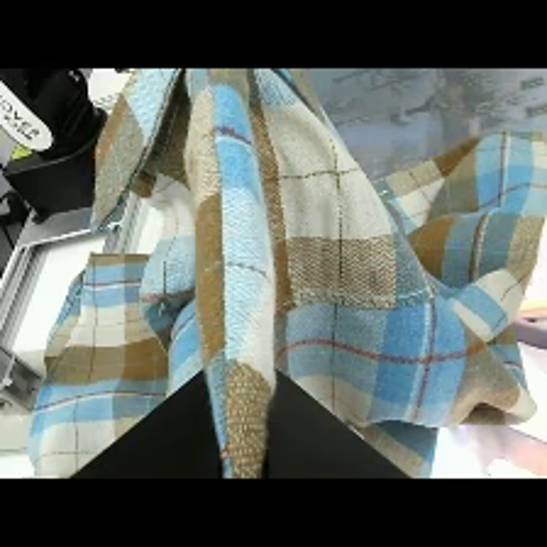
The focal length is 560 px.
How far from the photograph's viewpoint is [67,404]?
0.499m

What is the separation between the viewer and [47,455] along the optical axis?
0.473m

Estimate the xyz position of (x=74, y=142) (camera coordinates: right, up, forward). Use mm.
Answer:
(-187, 185, 646)

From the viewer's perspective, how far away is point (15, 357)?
0.578 m

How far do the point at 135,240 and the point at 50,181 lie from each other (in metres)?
0.143

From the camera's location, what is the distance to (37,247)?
703mm

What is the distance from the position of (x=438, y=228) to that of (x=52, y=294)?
418mm

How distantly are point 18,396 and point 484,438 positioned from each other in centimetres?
42.3

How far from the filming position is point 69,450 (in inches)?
18.58

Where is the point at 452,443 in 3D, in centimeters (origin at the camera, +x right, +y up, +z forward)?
(14.2, -9.2, 37.0)

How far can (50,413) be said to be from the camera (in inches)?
19.59

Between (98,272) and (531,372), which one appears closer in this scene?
(531,372)

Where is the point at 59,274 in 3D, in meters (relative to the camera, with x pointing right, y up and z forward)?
(-0.207, 0.033, 0.652)

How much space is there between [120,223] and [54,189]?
11.1 cm

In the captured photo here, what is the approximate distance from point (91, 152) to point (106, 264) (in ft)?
0.510

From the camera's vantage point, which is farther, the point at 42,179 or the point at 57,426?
the point at 42,179

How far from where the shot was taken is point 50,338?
1.887ft

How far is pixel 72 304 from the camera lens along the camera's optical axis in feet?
1.935

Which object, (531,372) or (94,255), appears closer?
(531,372)

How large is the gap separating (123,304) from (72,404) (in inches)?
4.55

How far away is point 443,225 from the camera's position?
1.459ft
